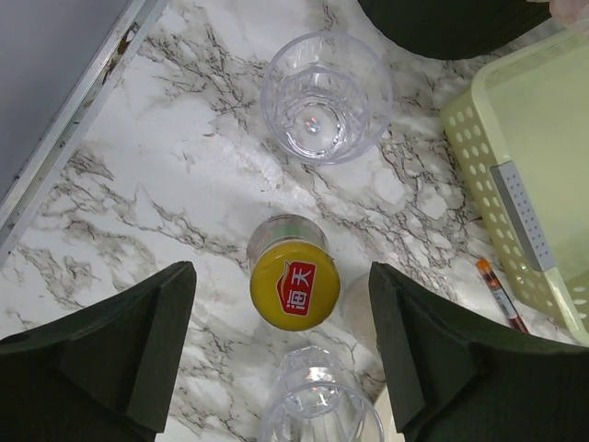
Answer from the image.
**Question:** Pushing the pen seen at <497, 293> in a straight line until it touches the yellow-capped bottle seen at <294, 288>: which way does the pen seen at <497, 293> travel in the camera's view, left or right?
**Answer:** Left.

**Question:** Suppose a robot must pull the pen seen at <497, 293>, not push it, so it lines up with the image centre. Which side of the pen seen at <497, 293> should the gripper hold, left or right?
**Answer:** Left.

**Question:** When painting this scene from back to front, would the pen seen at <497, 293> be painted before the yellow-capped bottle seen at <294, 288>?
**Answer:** Yes.

